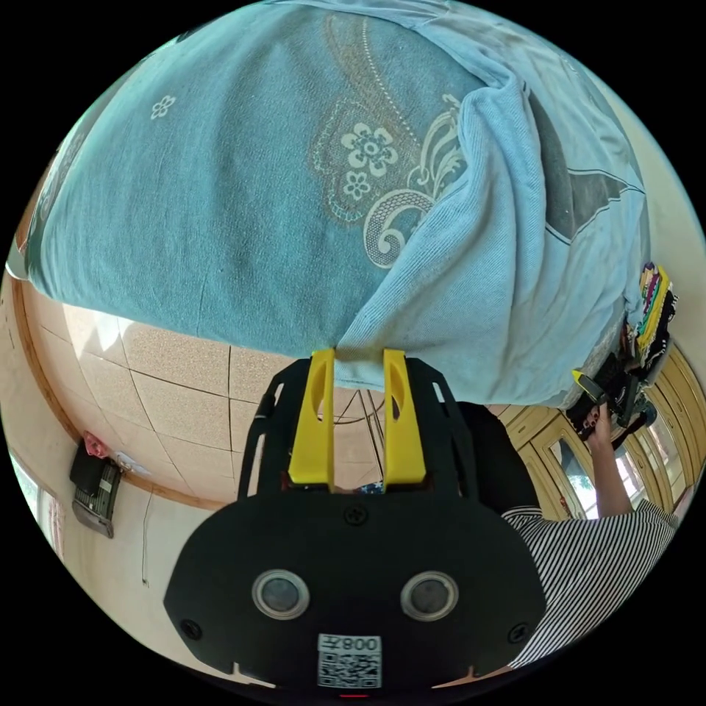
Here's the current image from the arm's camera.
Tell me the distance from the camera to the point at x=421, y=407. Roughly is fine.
0.09 meters

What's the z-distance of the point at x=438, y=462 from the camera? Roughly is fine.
0.07 meters

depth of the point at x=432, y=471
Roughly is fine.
0.06 meters

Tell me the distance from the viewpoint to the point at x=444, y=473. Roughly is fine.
0.06 meters

